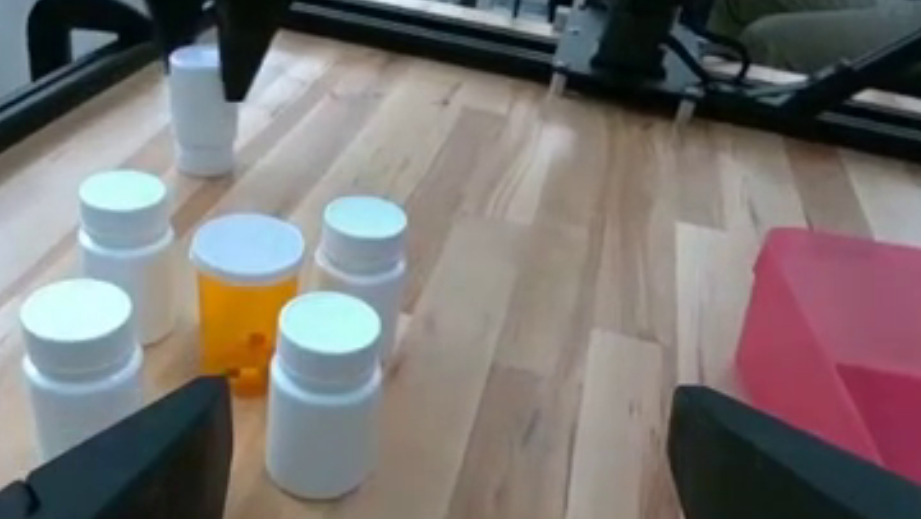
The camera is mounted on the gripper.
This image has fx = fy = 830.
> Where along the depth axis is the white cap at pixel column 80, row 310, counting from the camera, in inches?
10.8 inches.
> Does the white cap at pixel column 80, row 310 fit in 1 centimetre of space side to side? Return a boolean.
False
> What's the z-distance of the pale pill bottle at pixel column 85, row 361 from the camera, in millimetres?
269 millimetres.
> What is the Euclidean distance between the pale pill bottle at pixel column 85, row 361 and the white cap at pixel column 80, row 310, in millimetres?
18 millimetres.
